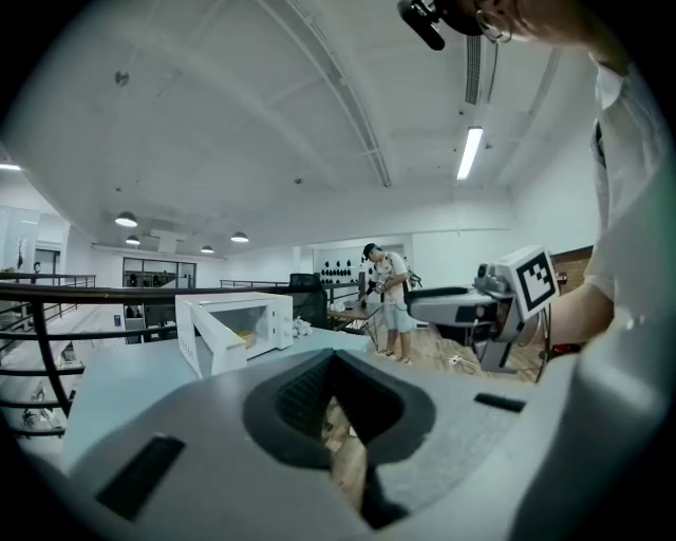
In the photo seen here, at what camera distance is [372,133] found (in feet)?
6.724

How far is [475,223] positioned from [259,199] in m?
5.519

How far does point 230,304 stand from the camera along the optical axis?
1.607 feet

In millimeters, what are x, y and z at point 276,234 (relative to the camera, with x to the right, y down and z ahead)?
(-1908, -1116, 4716)

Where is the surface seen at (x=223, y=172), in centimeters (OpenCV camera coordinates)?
(-258.0, -220.0, 281.8)

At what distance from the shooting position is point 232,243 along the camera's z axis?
17.178 ft

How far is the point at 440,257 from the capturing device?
322.5 centimetres

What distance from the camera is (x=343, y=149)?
2685 millimetres

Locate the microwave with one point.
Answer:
[238, 328]

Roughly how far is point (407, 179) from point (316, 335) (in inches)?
159.84

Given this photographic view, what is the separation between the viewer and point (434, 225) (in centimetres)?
323.8

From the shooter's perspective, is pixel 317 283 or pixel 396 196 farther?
pixel 396 196

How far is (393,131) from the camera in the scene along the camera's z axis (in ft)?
6.845

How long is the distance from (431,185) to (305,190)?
10.572ft

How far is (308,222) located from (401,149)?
9.599 ft

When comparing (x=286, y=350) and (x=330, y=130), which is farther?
(x=330, y=130)

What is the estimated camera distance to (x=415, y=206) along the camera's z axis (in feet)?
11.173

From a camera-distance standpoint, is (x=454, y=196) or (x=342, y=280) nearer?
(x=454, y=196)
